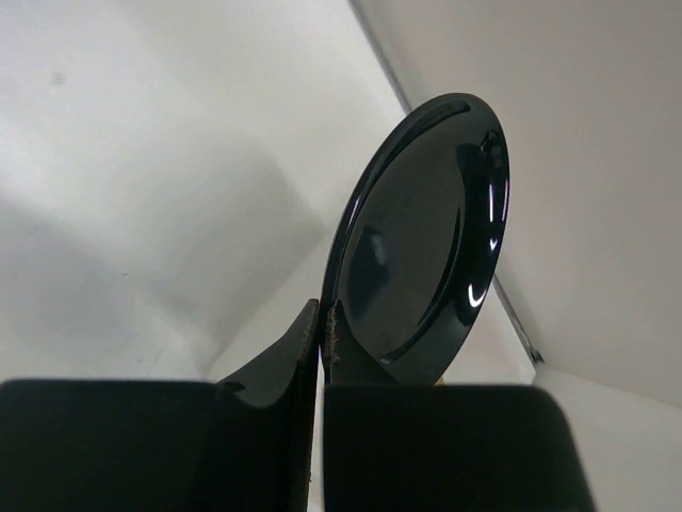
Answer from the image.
Q1. camera to pixel (621,373) distance pls
[centimeters] Roughly is fine. Reply in plain English.
A1. The z-distance from the camera to pixel (621,373) is 78 centimeters.

Q2. How much farther from the viewer is pixel (602,433) than pixel (441,172) in centimeters? Roughly is fine. Reply in plain English.
A2. The camera's distance to pixel (602,433) is greater than its distance to pixel (441,172) by 63 centimeters.

Q3. quick q: pixel (340,278) under 30 centimeters from the cam?
A3. Yes

